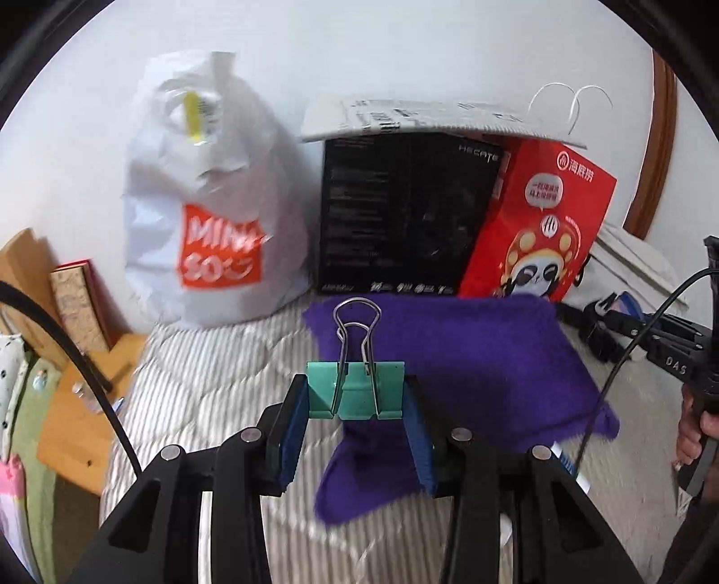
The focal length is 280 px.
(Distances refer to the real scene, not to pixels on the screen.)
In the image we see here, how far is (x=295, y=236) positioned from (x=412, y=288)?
17.7 centimetres

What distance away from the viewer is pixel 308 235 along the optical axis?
1.060 feet

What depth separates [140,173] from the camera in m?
0.161

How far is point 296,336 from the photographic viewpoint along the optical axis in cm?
32.0

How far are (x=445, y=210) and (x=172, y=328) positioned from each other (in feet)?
1.214

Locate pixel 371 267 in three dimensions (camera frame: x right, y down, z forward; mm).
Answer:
(21, -56, 349)

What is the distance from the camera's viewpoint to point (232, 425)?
0.227m

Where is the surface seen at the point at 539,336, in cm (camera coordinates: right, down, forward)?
(28.0, 3.8, 35.1)

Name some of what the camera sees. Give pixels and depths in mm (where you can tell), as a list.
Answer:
- white Miniso bag [211, 215]
- striped bed [202, 386]: 252 mm
- black box [405, 220]: 309 mm
- teal binder clip [360, 393]: 111 mm
- wooden nightstand [77, 418]
- purple towel [472, 355]: 314 mm

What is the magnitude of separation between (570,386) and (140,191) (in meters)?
0.553

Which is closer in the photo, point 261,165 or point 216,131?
point 216,131

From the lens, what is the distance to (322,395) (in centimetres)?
11.1

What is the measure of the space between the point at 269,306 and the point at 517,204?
1.095 feet

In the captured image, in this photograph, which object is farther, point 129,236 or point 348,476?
point 129,236

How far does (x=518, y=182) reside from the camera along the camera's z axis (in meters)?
0.264

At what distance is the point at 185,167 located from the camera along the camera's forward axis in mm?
144

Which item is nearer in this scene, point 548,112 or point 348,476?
point 348,476

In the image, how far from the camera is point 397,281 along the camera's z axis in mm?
369
